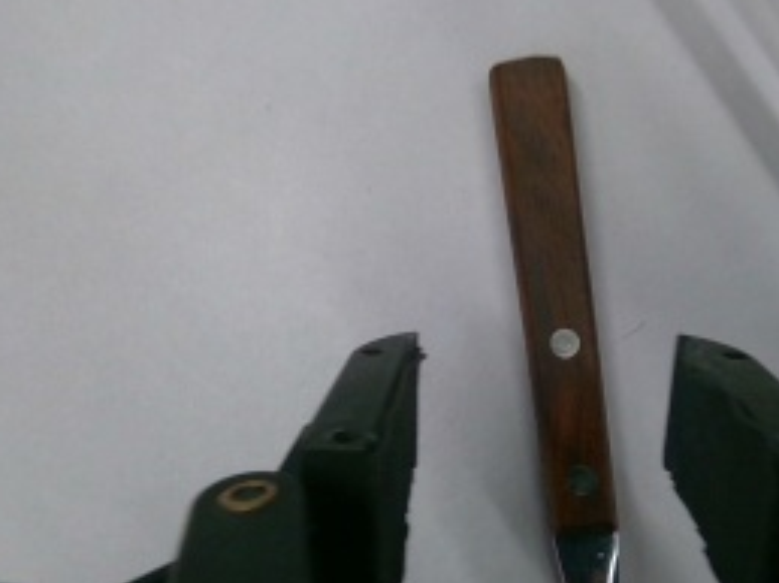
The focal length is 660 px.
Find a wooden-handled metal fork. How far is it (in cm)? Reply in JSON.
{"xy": [554, 297], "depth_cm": 13.4}
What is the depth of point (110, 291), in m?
0.139
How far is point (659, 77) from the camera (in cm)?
14.6
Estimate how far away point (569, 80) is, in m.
0.145
